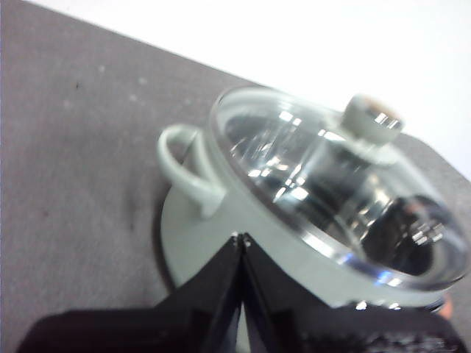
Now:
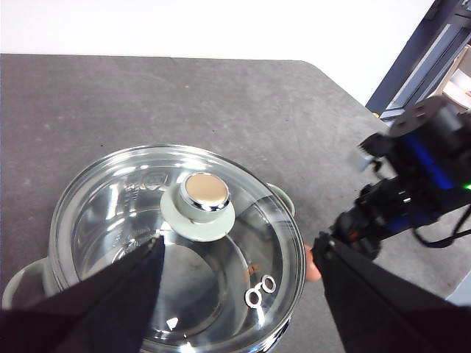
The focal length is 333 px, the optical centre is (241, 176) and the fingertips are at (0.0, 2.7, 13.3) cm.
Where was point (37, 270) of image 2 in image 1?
[189, 138]
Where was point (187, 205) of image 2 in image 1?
[360, 112]
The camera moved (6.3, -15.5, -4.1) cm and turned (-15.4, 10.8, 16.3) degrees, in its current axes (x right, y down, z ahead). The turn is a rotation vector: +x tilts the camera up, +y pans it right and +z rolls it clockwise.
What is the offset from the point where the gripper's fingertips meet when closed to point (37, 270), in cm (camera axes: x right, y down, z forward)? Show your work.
Same point in image 1: (189, 138)
Lens distortion: small
With the camera's turn undone = (189, 138) rotated by (15.4, -10.8, -16.3) degrees = (93, 67)
Shift in y = 67 - 270 = -203 px
Pixels from centre = 67 - 176 = -109 px
Depth = (focal length × move down - pixels from centre × move ahead) / shift = (333 × (-15.5) - (-109) × (-4.1)) / (-203) = (-5161.5 - 446.9) / (-203) = -5608.4 / (-203) = 27.6 cm
Right of the camera = (x - centre x) × depth / focal length = (37 - 241) × 27.6 / 333 = -16.9 cm
Down from the camera = (y - centre y) × depth / focal length = (270 - 176) × 27.6 / 333 = 7.8 cm
From the fingertips = (right, down, depth) - fingertips = (-16.9, 7.8, 27.6) - (0.0, 2.7, 13.3) = (-16.9, 5.1, 14.3) cm
Between the fingers? no
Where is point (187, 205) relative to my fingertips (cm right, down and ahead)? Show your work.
Same point in image 1: (360, 112)
Lens distortion: small
With the camera's turn undone = (360, 112) rotated by (15.4, -10.8, -16.3) degrees = (265, -7)
Shift in y = -7 - 205 = -212 px
Pixels from centre = -7 - 176 = -183 px
Depth = (focal length × move down - pixels from centre × move ahead) / shift = (333 × (-15.5) - (-183) × (-4.1)) / (-212) = (-5161.5 - 750.3) / (-212) = -5911.8 / (-212) = 27.9 cm
Right of the camera = (x - centre x) × depth / focal length = (187 - 241) × 27.9 / 333 = -4.5 cm
Down from the camera = (y - centre y) × depth / focal length = (205 - 176) × 27.9 / 333 = 2.4 cm
From the fingertips = (right, down, depth) - fingertips = (-4.5, 2.4, 27.9) - (0.0, 2.7, 13.3) = (-4.5, -0.3, 14.6) cm
Between the fingers? no
